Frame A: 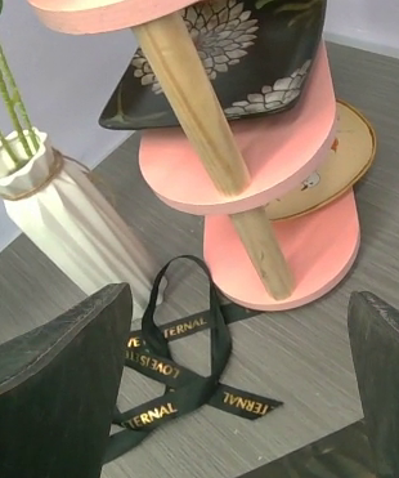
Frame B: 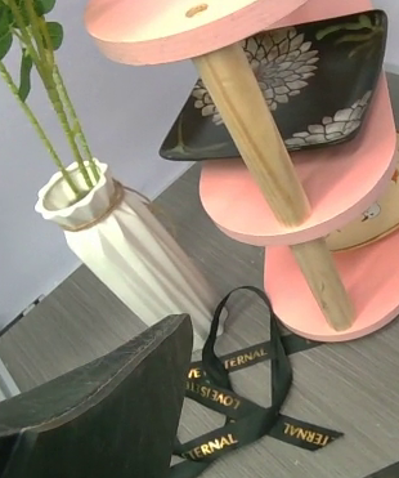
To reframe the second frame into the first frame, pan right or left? right
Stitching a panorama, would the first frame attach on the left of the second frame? no
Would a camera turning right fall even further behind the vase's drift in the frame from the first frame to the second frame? no
